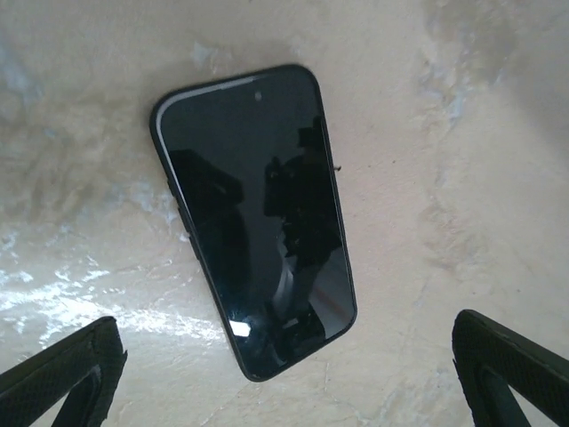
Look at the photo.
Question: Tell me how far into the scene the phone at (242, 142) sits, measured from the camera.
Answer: 14.7 cm.

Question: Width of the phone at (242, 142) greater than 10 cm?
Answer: No.

